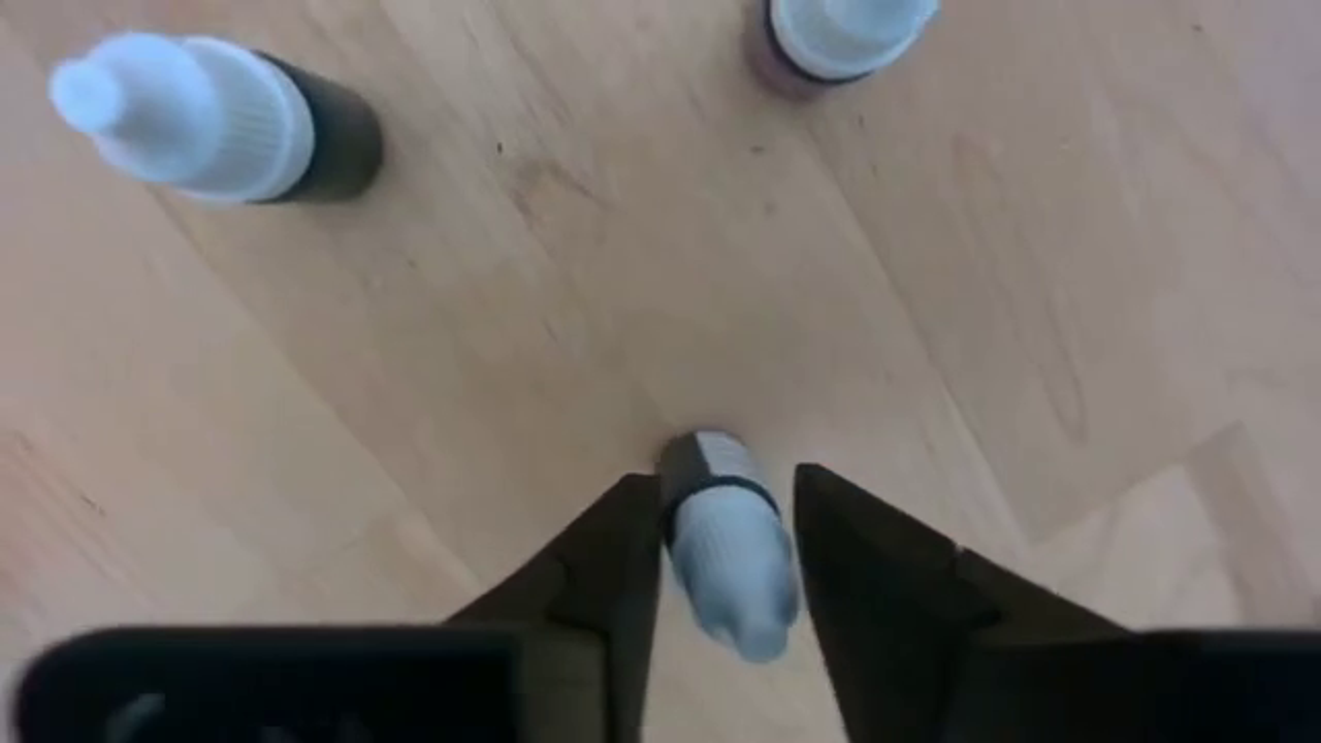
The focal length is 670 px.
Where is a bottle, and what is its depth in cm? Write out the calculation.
Pixel: (217, 122)
Edges: (192, 195), (238, 45)
Apparent size = sqrt((238 - 192)**2 + (195 - 45)**2) = 157 px
Actual size ~ 1.7 cm
Distance from the camera = focal length * actual size / apparent size = 670 * 1.7 / 157 = 7.3 cm
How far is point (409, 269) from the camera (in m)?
0.11
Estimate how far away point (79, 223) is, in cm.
10.5
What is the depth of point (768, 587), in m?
0.08
